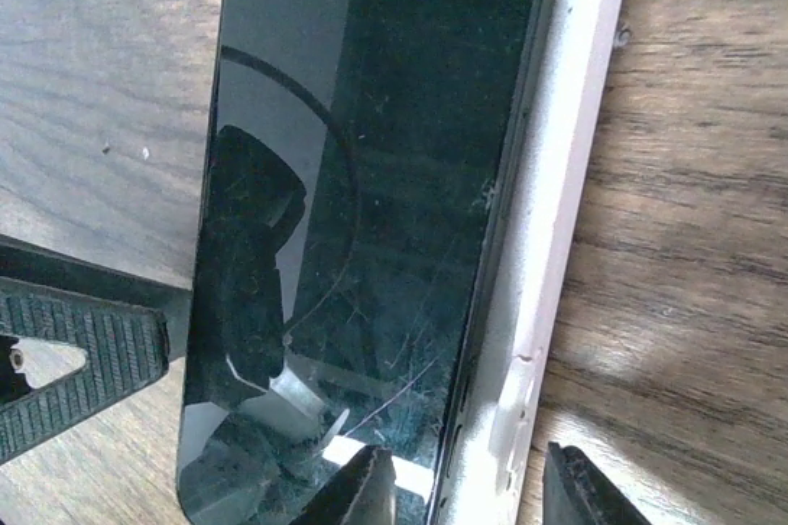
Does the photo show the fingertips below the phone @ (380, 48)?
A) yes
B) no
A
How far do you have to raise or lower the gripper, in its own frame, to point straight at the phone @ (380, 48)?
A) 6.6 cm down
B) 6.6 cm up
B
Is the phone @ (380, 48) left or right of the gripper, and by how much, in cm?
1.6 cm left
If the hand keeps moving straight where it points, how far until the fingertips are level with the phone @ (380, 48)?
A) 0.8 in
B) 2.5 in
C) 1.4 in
C
